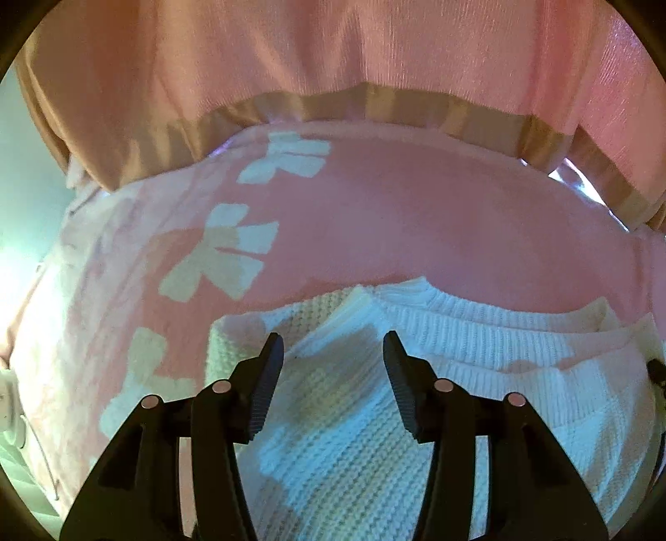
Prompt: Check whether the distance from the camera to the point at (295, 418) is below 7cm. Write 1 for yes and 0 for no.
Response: 0

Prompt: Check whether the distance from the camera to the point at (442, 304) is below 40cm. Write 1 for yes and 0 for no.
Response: 1

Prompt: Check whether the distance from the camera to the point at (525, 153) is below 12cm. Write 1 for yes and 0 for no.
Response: 0

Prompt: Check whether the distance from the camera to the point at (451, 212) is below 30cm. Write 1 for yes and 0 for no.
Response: 1

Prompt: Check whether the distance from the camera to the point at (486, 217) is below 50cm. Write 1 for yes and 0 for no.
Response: 1

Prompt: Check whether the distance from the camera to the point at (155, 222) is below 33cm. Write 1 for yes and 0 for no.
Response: 1

